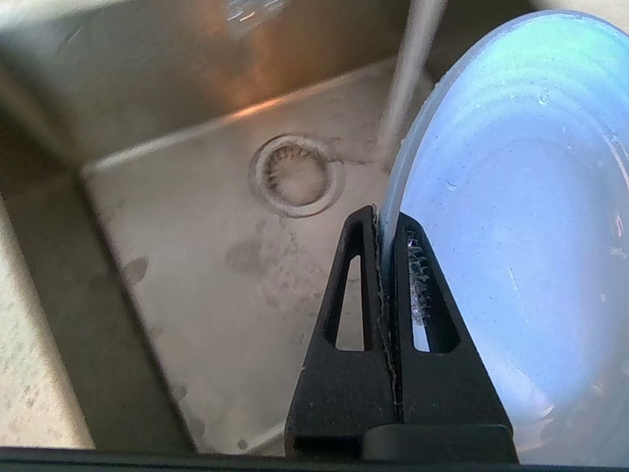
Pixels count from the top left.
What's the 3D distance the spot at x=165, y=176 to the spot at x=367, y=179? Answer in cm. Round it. Roughly 25 cm
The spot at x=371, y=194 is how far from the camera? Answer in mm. Roughly 546 mm
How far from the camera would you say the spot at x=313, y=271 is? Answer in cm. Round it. Roughly 50 cm
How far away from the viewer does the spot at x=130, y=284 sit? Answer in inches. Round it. Roughly 18 in
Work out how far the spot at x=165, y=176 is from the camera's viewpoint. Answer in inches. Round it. Roughly 20 in
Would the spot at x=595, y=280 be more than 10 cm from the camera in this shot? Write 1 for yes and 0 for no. 1
